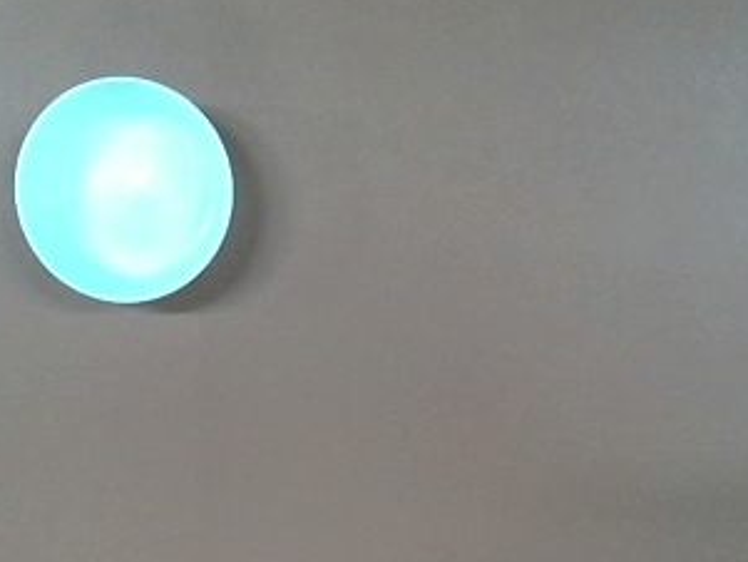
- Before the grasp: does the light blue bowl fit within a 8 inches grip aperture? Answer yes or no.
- Yes
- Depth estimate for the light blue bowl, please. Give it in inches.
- About 21.7 inches
